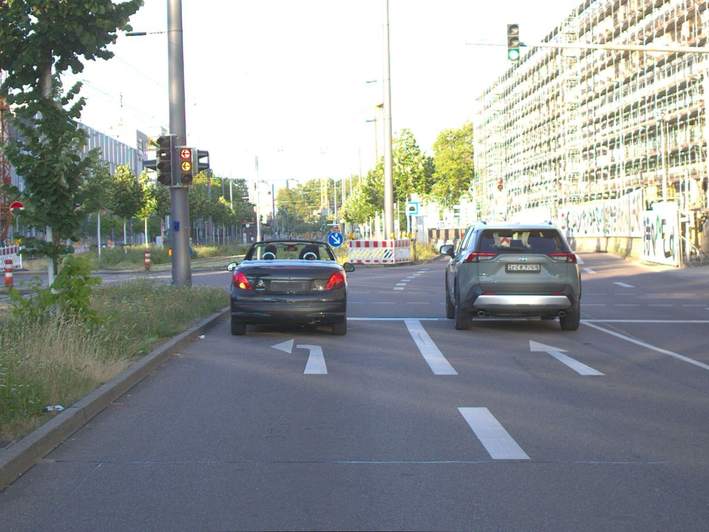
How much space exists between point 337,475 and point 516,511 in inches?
60.9

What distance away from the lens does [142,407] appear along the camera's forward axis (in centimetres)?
1320

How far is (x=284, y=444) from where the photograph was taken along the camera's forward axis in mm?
10863

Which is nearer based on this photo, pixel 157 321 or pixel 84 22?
pixel 84 22

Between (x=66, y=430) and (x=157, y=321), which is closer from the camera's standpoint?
(x=66, y=430)

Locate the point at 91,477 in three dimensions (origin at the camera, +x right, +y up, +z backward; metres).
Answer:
(-1.63, -1.30, -9.39)

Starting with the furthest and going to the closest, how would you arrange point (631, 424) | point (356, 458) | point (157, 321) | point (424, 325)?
point (424, 325), point (157, 321), point (631, 424), point (356, 458)

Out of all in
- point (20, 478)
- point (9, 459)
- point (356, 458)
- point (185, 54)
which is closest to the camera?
point (20, 478)

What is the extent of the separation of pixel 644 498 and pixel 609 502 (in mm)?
277

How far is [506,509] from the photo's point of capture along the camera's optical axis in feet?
28.0

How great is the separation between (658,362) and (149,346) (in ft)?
19.5

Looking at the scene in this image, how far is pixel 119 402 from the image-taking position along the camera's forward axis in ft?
42.4

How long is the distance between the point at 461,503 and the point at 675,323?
17.2 m

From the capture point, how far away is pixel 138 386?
14.3 m

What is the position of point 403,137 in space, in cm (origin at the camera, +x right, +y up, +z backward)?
(201, 519, -6165)

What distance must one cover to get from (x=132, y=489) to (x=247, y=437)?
2.35 meters

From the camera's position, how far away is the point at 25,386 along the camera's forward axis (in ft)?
37.8

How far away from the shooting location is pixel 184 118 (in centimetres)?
3311

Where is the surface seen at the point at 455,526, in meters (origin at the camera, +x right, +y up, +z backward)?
(0.53, -1.36, -8.01)

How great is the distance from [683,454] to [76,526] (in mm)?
4613

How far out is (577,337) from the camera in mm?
21833

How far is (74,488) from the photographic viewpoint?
9.01 meters

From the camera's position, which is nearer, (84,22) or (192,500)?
(192,500)
